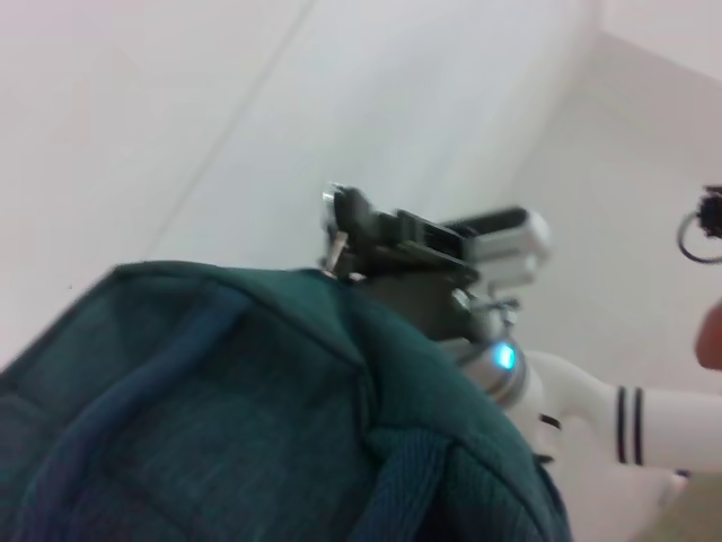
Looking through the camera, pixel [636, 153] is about 166.0 centimeters away.
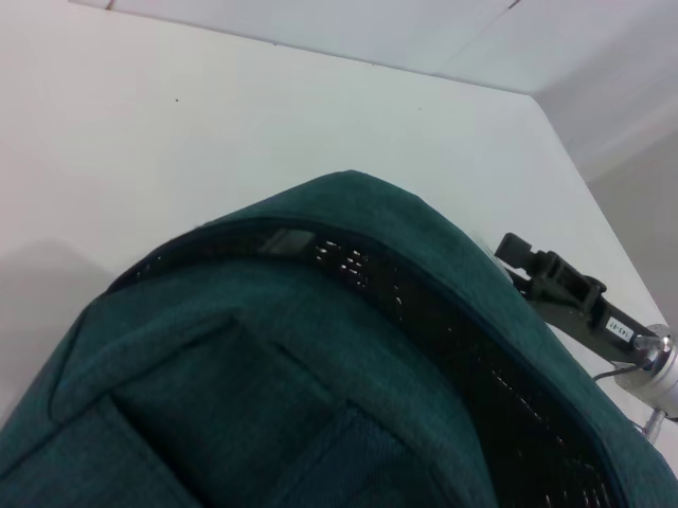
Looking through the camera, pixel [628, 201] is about 152.3 centimeters away.
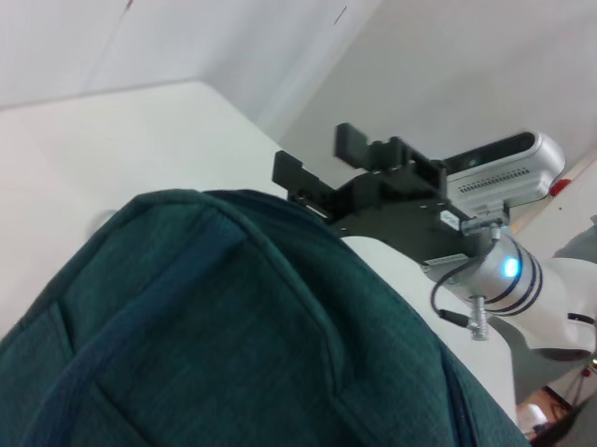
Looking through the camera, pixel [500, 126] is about 143.9 centimeters away.
